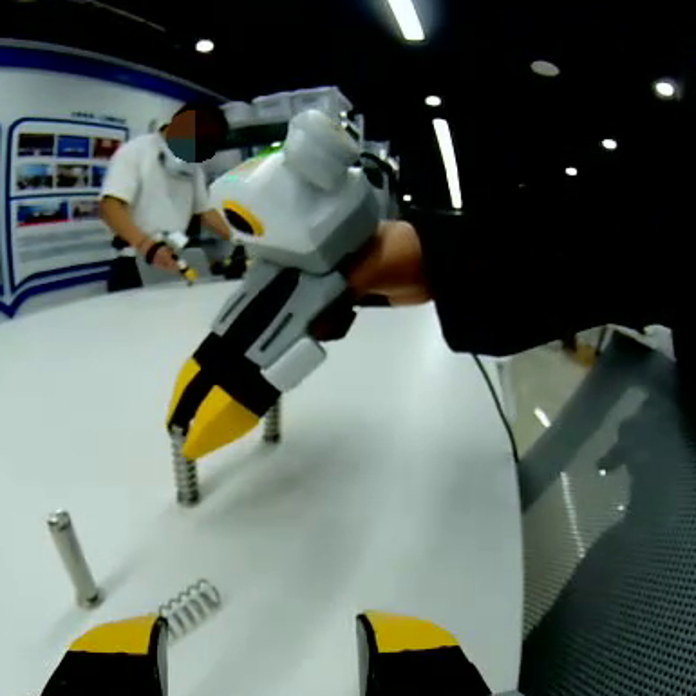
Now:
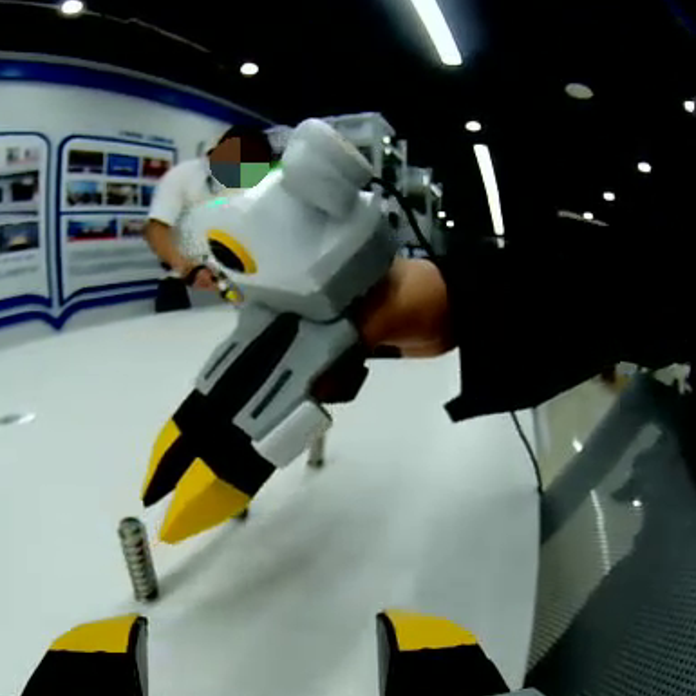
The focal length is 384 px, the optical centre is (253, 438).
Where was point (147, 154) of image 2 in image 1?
[98, 134]
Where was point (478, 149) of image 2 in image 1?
[437, 123]
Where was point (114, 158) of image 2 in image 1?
[65, 139]
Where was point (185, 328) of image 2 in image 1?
[137, 306]
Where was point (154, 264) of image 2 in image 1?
[105, 245]
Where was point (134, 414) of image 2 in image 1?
[83, 396]
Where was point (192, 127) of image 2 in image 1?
[144, 105]
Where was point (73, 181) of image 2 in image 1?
[23, 165]
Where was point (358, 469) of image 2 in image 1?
[322, 441]
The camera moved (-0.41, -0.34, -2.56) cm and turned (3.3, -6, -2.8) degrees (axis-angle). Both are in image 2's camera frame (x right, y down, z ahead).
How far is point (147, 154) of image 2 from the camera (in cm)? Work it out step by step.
In image 1: (98, 134)
Lens distortion: too large to triangulate
Depth ≈ 207.9 cm
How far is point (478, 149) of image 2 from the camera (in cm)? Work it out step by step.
In image 1: (437, 123)
Lens distortion: too large to triangulate
Depth ≈ 294.6 cm
